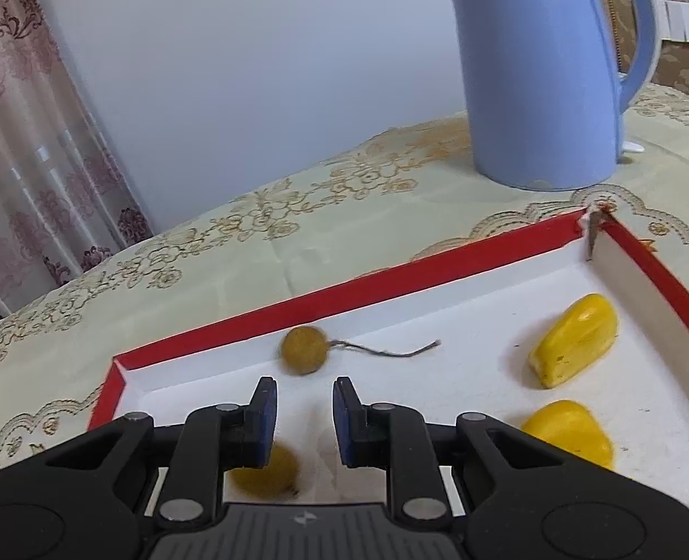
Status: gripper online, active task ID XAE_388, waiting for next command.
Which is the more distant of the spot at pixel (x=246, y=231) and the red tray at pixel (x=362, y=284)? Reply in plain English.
Between the spot at pixel (x=246, y=231) and the red tray at pixel (x=362, y=284), the more distant from the lens is the spot at pixel (x=246, y=231).
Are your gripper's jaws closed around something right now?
No, my jaws are open with nothing held between them.
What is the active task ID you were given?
The active task ID is XAE_388.
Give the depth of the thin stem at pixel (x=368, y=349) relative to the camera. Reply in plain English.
The estimated depth of the thin stem at pixel (x=368, y=349) from the camera is 22.6 cm.
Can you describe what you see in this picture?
My black gripper is over a white box with a red rim holding two round brownish fruits and two yellow objects, on a table with a patterned cloth, with a blue pitcher or kettle behind it.
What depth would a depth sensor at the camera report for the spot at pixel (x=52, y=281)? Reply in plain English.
Along the camera's viewing axis, the spot at pixel (x=52, y=281) is 84.1 cm out.
